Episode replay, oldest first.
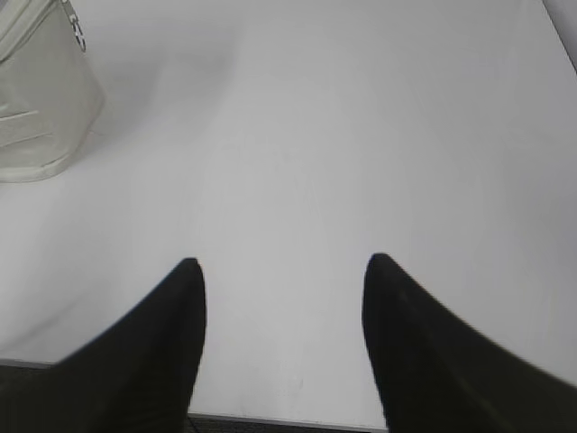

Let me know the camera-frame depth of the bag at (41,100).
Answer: Its depth is about 34.4 cm.
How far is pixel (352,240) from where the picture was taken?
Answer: 34.8 cm.
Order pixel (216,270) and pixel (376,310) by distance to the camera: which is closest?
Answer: Pretty sure it's pixel (376,310).
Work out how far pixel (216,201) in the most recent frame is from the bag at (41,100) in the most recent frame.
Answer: Roughly 15.5 cm.
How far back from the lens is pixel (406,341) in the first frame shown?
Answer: The depth is 8.7 cm.
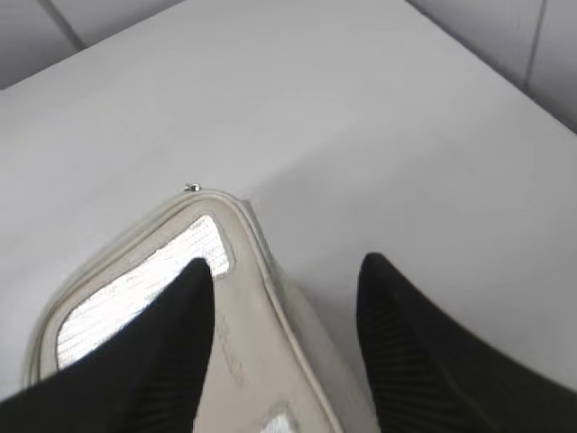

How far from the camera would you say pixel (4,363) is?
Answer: 37.1 cm or so.
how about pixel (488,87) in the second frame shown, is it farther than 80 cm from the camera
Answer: nope
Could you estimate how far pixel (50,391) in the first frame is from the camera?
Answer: Approximately 6.5 cm.
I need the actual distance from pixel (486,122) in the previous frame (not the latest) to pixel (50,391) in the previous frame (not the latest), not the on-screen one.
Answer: Roughly 42.3 cm.
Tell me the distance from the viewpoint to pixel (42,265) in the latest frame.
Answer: Approximately 42.5 cm.
